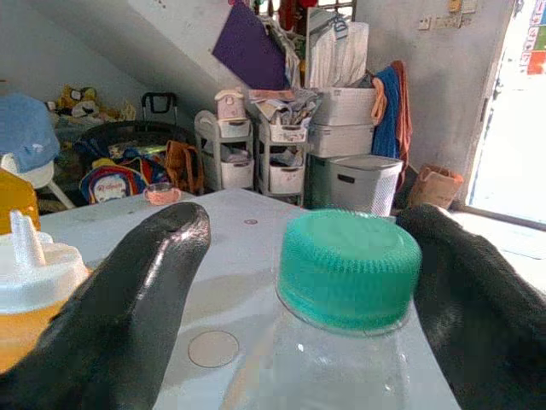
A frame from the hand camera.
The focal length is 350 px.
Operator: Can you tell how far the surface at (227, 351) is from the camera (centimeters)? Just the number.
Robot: 32.0
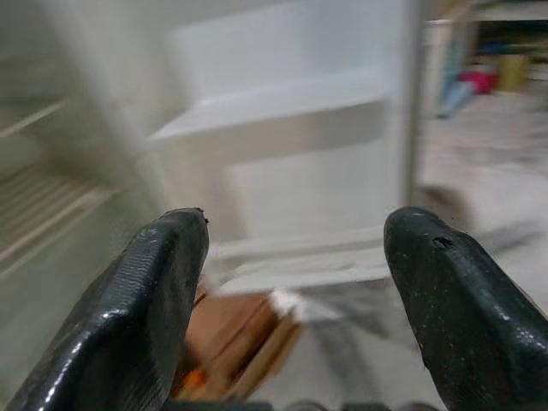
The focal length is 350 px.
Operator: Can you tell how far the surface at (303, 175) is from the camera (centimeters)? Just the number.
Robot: 57.8
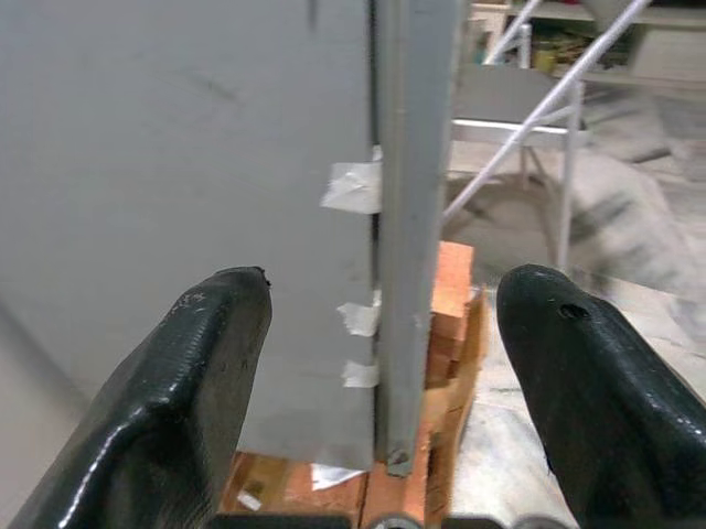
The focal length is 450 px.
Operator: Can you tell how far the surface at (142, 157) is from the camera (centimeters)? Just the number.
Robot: 29.3
